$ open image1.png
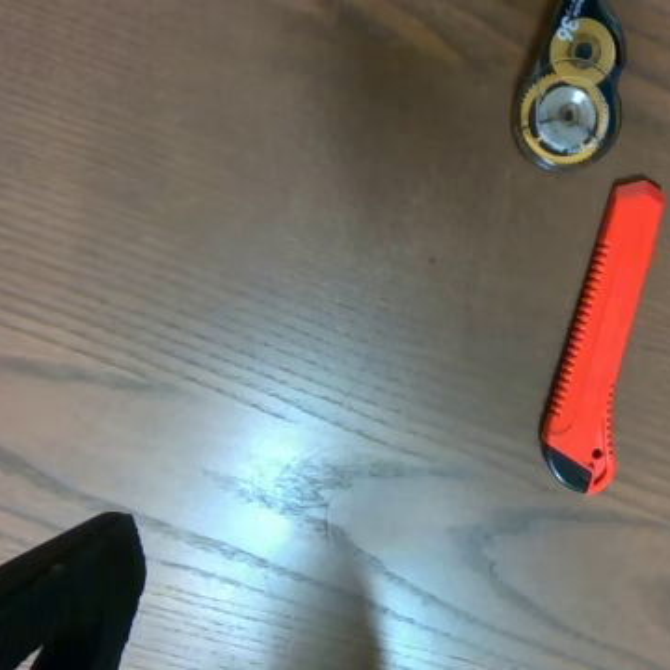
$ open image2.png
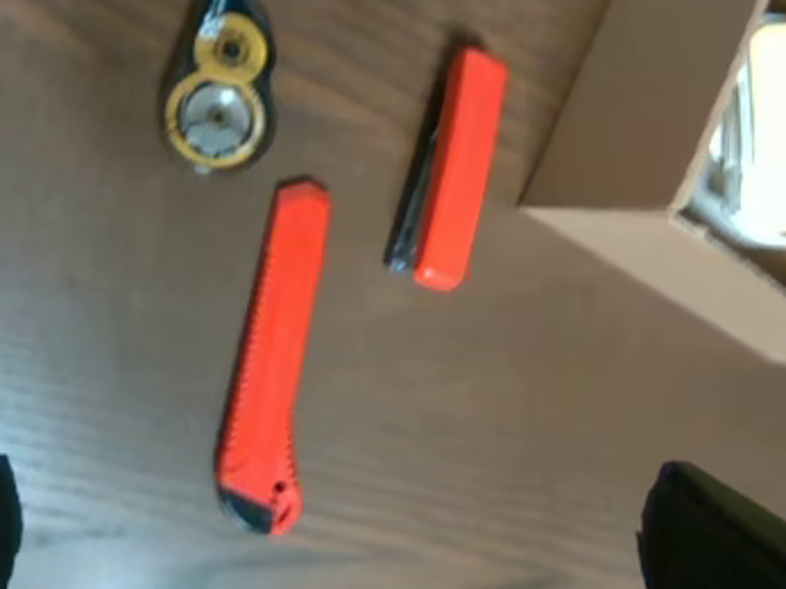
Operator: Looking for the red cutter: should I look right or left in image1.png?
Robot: right
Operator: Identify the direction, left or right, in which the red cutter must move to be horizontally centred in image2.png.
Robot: right
